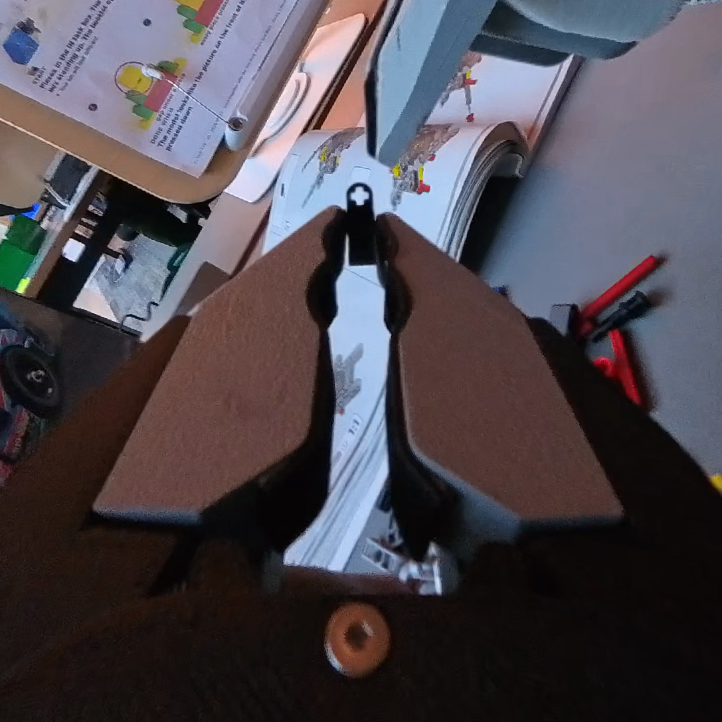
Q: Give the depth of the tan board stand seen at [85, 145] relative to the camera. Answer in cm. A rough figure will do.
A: 41 cm
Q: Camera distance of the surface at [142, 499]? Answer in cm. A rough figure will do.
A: 7 cm
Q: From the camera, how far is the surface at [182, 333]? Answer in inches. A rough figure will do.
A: 4 in
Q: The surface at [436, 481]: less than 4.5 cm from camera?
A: no
